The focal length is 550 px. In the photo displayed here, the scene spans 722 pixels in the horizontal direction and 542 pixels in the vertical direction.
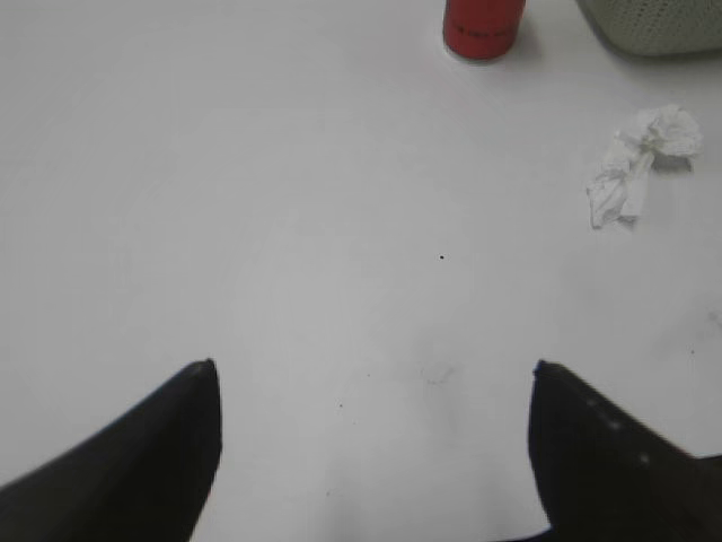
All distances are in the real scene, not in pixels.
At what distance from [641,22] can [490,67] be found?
10.7cm

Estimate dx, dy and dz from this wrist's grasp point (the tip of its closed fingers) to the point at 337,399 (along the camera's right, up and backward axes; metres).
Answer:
(-0.016, -0.052, -0.196)

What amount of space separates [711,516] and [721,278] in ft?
1.067

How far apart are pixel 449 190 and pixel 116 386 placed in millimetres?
238

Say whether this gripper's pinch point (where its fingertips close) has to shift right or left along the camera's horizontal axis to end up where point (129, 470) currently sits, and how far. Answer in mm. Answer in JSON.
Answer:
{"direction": "left", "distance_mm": 35}

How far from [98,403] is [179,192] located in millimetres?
143

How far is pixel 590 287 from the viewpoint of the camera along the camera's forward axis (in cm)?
33.9

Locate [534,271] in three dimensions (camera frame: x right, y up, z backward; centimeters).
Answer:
(10.7, -1.2, -34.5)

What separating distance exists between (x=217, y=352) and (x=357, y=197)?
5.31 inches

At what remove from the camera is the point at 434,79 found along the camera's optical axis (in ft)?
1.384

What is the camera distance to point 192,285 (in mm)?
349

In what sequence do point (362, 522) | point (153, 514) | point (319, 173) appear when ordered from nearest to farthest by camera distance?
point (153, 514) → point (362, 522) → point (319, 173)

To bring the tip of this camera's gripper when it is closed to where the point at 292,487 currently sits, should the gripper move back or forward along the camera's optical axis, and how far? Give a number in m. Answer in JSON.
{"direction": "forward", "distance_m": 0.175}

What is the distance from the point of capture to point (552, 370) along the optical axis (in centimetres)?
11.1

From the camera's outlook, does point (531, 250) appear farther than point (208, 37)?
No

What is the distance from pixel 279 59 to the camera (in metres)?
0.434

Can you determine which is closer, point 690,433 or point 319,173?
point 690,433

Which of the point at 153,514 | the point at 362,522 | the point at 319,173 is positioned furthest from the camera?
the point at 319,173

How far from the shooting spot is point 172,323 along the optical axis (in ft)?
1.110

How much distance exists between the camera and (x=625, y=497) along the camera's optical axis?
0.079m

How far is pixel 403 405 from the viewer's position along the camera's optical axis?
313mm

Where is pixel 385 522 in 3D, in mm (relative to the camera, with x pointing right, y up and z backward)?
(12, -137, -285)

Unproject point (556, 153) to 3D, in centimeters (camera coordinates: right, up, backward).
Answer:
(13.7, 7.0, -39.0)

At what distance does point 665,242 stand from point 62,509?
1.200 ft

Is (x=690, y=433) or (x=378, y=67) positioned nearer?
(x=690, y=433)

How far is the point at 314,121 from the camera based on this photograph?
1.327ft

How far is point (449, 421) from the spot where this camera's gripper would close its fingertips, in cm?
20.2
